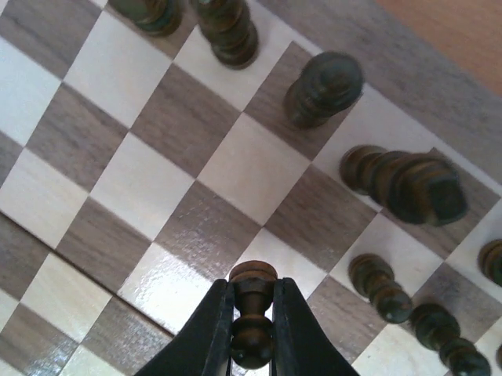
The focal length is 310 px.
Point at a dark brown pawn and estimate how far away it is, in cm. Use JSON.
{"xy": [372, 276], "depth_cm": 10.4}
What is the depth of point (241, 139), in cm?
11.1
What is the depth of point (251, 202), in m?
0.114
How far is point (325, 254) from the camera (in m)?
0.115
